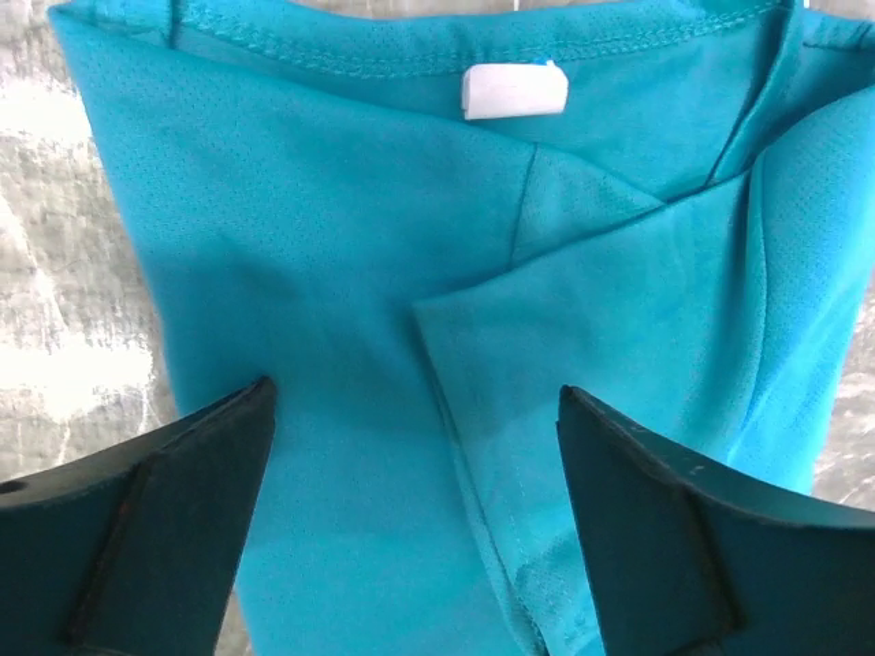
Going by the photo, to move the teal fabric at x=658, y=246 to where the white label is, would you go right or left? left
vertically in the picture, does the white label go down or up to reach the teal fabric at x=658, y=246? down
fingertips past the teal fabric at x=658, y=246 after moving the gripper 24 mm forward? no
